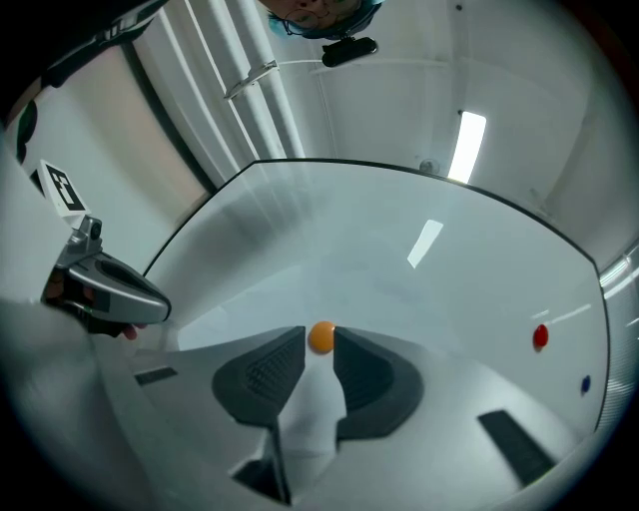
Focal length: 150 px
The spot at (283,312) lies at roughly 17.4cm from the camera.
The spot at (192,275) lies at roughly 24.7cm from the camera.
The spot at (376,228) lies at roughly 21.6cm from the camera.
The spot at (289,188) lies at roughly 33.0cm from the camera.
